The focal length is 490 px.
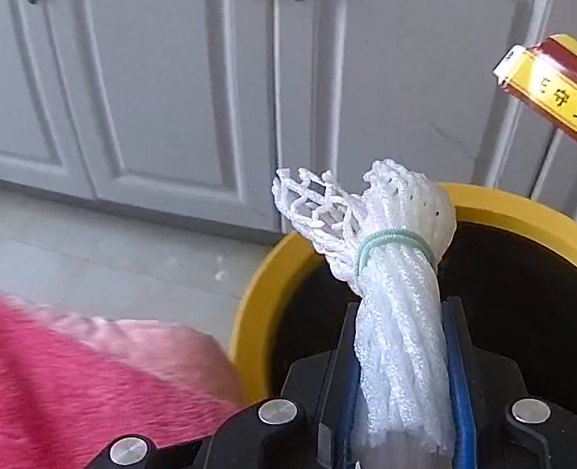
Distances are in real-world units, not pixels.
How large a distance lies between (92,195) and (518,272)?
858 mm

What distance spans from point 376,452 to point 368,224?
73 millimetres

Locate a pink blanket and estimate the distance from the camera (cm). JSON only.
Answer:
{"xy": [28, 373], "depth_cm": 19.0}

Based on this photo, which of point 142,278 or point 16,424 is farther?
point 142,278

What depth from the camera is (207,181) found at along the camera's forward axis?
2.729ft

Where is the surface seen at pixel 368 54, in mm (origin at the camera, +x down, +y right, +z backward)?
(-229, 95, -582)

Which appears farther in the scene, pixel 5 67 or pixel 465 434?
pixel 5 67

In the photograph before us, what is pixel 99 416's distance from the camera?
0.18 meters

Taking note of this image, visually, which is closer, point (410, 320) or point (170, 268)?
point (410, 320)

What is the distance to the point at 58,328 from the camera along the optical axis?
0.22 meters

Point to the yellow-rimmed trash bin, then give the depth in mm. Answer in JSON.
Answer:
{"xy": [272, 288], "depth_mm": 289}

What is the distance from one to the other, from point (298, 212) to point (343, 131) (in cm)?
51.6

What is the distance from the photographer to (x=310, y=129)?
2.274 ft

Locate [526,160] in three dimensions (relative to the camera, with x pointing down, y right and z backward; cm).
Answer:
(-10.4, 33.4, -62.3)

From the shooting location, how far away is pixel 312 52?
23.71 inches

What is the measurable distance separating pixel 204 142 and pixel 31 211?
59.4cm

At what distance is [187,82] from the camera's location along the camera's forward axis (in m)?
0.69

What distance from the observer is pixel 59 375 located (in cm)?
19.0

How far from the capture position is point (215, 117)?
725mm
